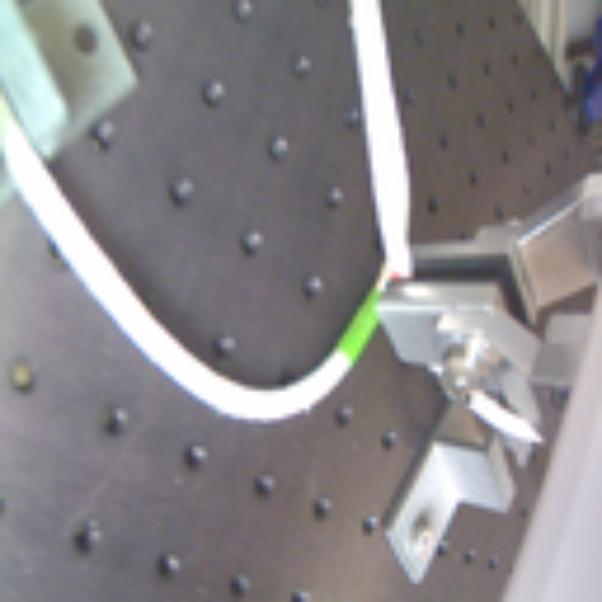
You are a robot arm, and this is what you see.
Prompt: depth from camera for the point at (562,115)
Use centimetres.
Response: Approximately 27.7 cm.

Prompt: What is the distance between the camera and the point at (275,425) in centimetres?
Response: It's roughly 14.5 cm from the lens.

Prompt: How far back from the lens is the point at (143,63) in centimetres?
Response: About 12.1 cm from the camera.

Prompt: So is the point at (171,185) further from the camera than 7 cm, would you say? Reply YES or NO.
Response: YES.

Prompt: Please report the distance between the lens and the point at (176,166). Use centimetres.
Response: Roughly 12.7 cm.

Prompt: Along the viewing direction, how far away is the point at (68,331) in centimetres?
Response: I'd say 11.0 cm.

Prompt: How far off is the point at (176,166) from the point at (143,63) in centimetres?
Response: Just about 2.3 cm.

